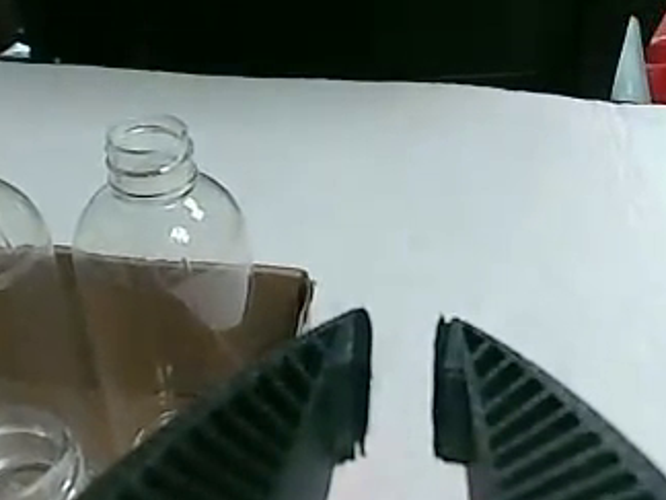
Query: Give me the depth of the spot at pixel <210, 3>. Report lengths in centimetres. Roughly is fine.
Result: About 67 centimetres.
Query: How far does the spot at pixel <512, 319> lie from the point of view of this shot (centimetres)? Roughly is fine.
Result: About 34 centimetres.
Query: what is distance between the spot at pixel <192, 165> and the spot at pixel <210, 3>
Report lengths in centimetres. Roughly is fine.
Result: About 49 centimetres.
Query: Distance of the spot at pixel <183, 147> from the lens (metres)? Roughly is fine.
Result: About 0.21 metres.
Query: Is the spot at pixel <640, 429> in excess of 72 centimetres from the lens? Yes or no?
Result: No.
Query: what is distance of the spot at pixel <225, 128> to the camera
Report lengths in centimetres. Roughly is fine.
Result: About 45 centimetres.
